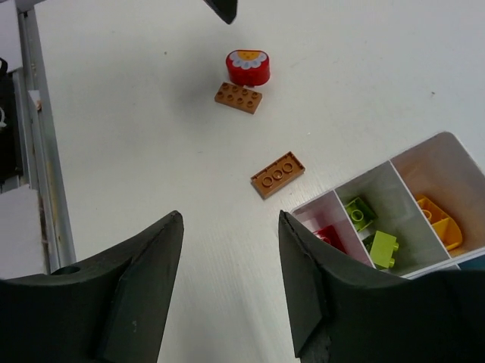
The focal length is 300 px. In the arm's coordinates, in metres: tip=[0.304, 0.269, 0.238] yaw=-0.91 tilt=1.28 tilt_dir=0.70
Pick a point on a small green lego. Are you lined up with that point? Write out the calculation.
Small green lego: pixel (362, 215)
Going straight down, the gripper lands at: (257, 270)
Gap right in the picture ≈ 0.121 m
Gap up in the picture ≈ 0.056 m
Picture right, in the arm's axes = (cos(yaw), sin(yaw)) = (cos(-0.91), sin(-0.91)) = (0.614, -0.790)
Picture up, in the arm's axes = (-sin(yaw), cos(yaw)) = (0.790, 0.614)
Move = gap right · picture right + gap up · picture up = 0.121 · (0.614, -0.790) + 0.056 · (0.790, 0.614) = (0.119, -0.061) m
New position = tip + move = (0.304, 0.269) + (0.119, -0.061) = (0.423, 0.208) m
Distance to move = √(0.119² + (-0.061)²) = 0.134 m
Lined up (within 0.02 m)? 0.134 ≥ 0.02, so no
